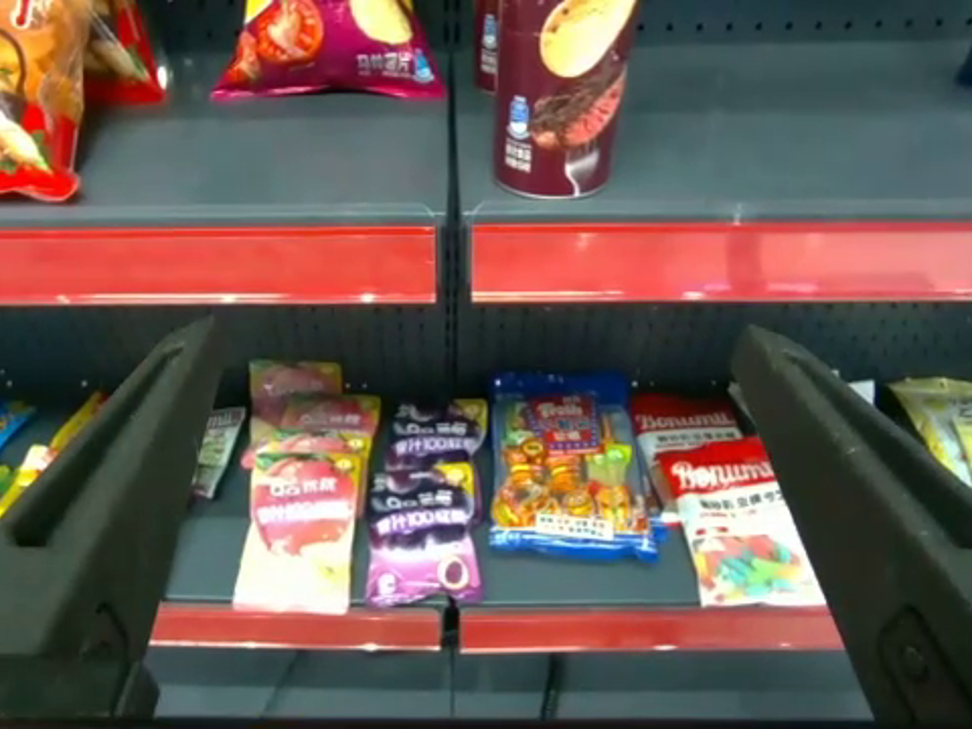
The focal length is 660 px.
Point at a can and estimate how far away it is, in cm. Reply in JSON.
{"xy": [565, 37], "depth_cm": 29.7}
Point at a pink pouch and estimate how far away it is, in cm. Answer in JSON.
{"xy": [318, 43], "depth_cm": 44.5}
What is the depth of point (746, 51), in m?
0.533
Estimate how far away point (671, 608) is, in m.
0.612
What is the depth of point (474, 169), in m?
0.378
